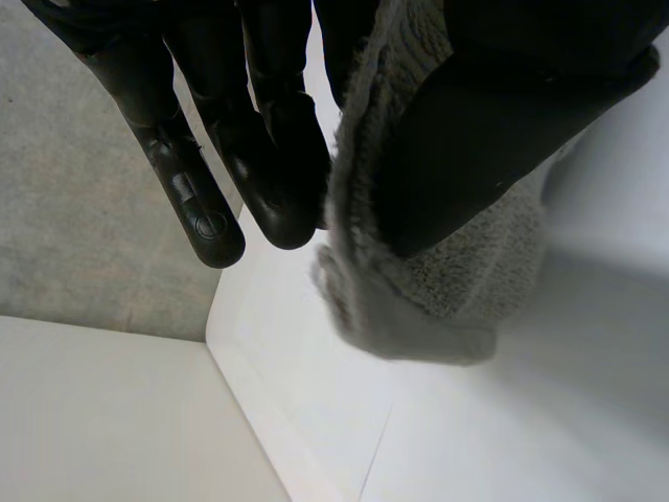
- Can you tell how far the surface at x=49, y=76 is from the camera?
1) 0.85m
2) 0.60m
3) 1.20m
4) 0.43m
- 2)
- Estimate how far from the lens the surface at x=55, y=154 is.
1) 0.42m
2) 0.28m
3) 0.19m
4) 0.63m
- 4)
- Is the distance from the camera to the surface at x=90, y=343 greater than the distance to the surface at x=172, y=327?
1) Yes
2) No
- 2)
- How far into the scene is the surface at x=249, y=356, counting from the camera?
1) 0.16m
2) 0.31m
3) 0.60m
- 3)
